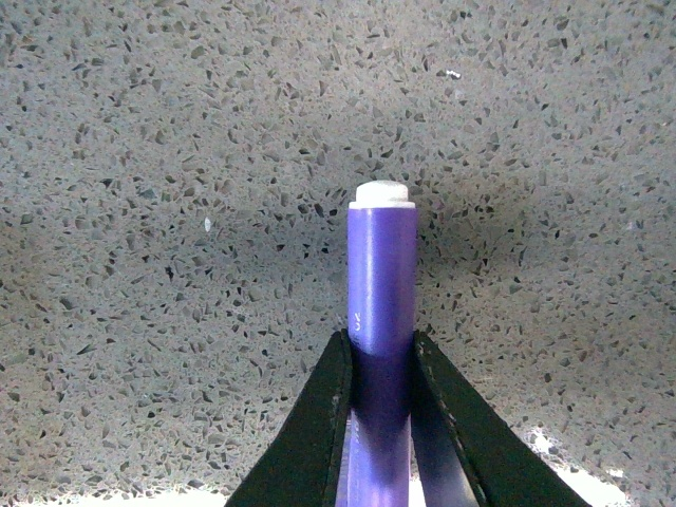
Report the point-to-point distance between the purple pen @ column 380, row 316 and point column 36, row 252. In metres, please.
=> Straight line: 0.086m.
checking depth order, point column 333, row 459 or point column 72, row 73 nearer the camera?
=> Point column 333, row 459.
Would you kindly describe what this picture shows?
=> Dark gripper fingers are holding a purple, cylindrical object with a white end above a speckled grey surface.
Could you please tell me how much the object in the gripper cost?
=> Sorry, I can't tell from a photo.
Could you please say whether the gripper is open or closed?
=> The gripper is closed around an object.
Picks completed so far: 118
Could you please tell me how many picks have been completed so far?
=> 118 picks.
